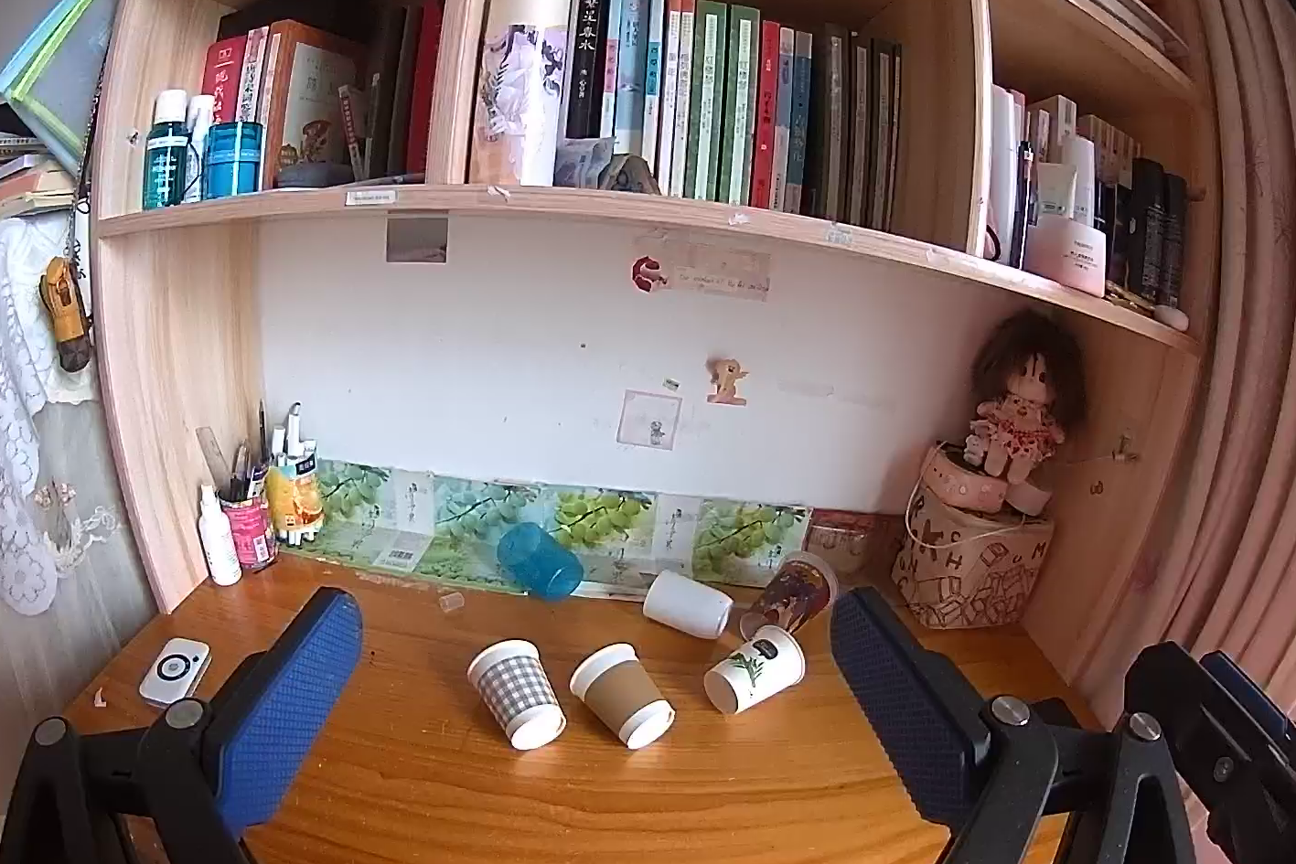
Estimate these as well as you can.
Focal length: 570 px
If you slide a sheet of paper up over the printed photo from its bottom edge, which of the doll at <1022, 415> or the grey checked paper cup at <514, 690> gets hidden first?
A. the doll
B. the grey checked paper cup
B

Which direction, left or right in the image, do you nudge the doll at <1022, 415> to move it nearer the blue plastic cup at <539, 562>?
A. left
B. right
A

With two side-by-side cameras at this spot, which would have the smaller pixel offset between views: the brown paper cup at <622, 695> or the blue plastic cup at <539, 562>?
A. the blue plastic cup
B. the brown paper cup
A

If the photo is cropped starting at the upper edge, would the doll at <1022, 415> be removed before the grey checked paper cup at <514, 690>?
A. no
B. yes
B

